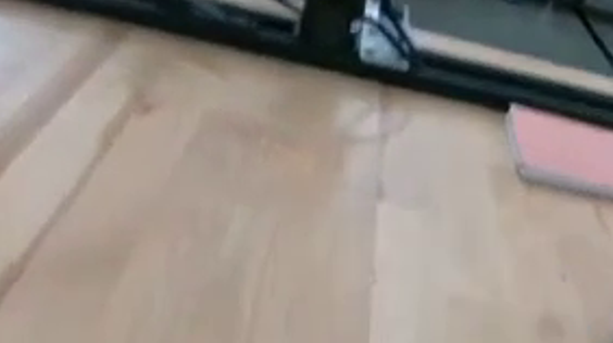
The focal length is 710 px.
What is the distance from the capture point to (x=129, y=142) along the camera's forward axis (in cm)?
50.7

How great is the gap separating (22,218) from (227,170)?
0.137 meters

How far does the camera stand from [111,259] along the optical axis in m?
0.399

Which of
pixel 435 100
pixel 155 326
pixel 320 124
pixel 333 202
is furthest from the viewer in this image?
pixel 435 100

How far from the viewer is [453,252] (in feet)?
1.523

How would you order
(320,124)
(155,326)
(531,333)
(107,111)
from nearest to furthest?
(155,326), (531,333), (107,111), (320,124)

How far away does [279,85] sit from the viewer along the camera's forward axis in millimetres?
629

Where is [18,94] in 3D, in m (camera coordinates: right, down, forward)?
(-0.202, -0.053, 0.532)

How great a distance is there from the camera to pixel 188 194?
46.5cm

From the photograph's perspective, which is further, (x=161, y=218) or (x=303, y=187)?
(x=303, y=187)

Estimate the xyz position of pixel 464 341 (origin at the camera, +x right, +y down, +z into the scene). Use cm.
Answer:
(9.0, 9.7, 38.9)

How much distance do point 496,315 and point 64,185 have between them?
0.276 meters

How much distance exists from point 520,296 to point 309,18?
1.146 ft

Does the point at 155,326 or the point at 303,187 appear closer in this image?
the point at 155,326

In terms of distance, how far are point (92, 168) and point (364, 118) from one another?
0.769 feet

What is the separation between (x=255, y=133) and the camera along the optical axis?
1.804 feet

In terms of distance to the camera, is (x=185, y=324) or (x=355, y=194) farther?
(x=355, y=194)

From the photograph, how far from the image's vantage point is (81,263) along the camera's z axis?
1.287 ft

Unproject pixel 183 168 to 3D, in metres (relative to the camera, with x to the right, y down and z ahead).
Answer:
(-0.082, -0.001, 0.492)

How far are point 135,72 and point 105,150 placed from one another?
12.5 centimetres

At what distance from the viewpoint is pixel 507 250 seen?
1.568 ft

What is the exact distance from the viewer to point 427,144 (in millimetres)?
591

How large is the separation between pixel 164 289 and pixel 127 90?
9.13 inches
